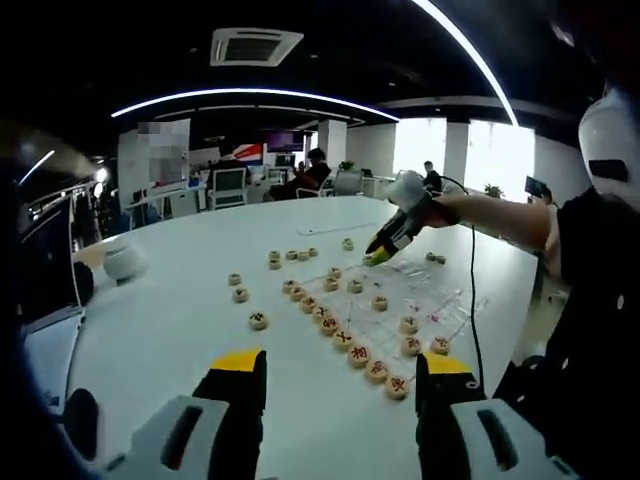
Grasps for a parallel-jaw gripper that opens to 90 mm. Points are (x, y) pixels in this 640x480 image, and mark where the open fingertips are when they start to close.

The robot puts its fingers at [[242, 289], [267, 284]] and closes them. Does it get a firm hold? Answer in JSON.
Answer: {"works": false, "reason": "misses"}

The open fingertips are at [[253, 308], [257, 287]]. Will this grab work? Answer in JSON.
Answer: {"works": false, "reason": "misses"}

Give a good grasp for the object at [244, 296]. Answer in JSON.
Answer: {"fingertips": [[228, 299], [254, 293]]}

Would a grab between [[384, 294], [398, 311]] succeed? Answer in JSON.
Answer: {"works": false, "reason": "misses"}

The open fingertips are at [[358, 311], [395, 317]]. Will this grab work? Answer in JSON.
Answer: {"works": false, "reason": "misses"}

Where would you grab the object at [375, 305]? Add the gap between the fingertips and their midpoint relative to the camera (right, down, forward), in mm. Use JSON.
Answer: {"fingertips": [[374, 316], [381, 294]], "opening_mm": 60, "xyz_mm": [67, 72, 322]}

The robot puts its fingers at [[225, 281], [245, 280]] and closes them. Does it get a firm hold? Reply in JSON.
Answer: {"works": true}

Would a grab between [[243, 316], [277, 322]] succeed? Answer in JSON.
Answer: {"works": true}

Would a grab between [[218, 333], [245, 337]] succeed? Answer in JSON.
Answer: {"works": false, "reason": "misses"}

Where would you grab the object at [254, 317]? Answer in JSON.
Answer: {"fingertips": [[242, 325], [274, 319]]}

